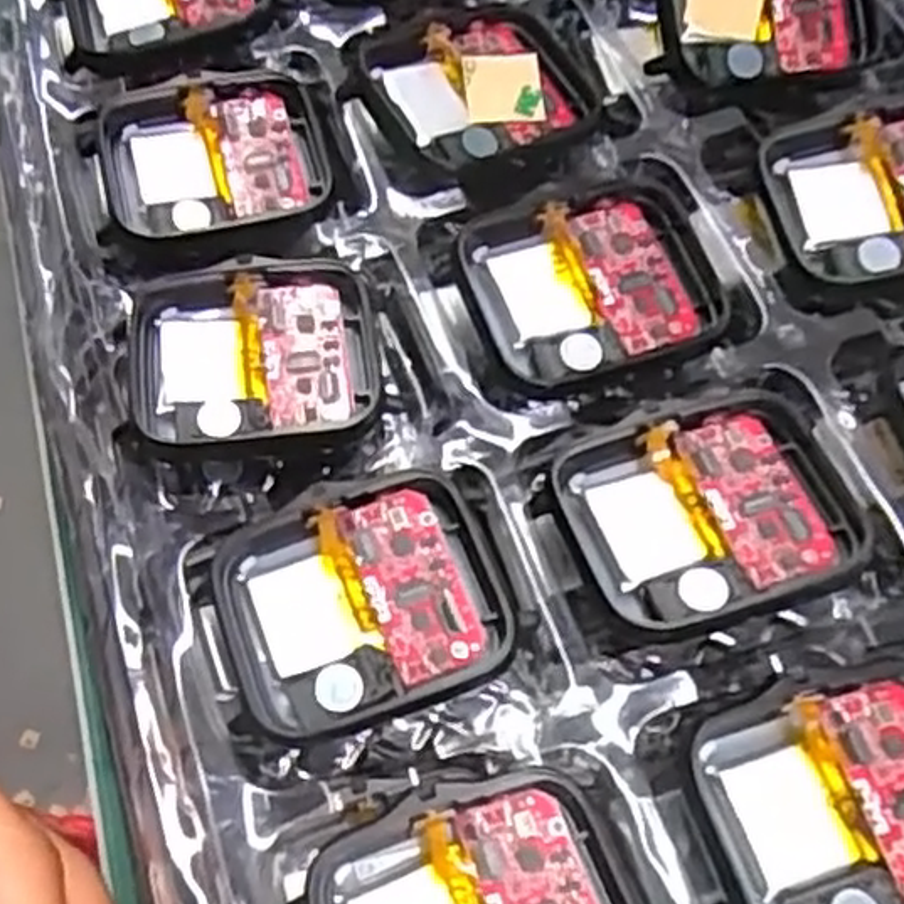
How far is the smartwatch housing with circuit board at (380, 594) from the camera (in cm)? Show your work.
Edges: (229, 664), (501, 569)
True span: about 4.6 cm
Span in the image = sqrt((501 - 229)^2 + (664 - 569)^2) = 288 px
Focal length: about 1080 px
Depth = focal length * true span / span in the image = 1080 * 4.6 / 288 = 17.2 cm
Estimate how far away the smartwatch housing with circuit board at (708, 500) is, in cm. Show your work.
Edges: (579, 559), (835, 474)
True span: about 4.3 cm
Span in the image = sqrt((835 - 579)^2 + (559 - 474)^2) = 270 px
Depth = focal length * true span / span in the image = 1080 * 4.3 / 270 = 17.2 cm
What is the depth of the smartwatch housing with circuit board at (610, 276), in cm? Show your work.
Edges: (479, 324), (702, 255)
True span: about 4.2 cm
Span in the image = sqrt((702 - 479)^2 + (324 - 255)^2) = 233 px
Depth = focal length * true span / span in the image = 1080 * 4.2 / 233 = 19.5 cm
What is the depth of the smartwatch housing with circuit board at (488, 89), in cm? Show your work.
Edges: (365, 95), (587, 97)
True span: about 4.4 cm
Span in the image = sqrt((587 - 365)^2 + (97 - 95)^2) = 222 px
Depth = focal length * true span / span in the image = 1080 * 4.4 / 222 = 21.4 cm
